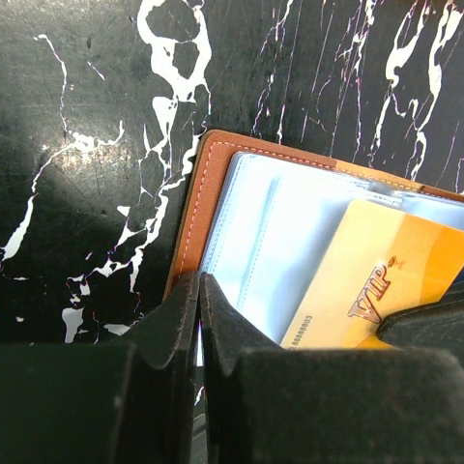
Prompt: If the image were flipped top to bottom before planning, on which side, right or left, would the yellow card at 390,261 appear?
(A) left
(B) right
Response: B

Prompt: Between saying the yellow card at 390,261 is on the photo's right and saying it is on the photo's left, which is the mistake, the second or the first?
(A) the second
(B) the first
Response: A

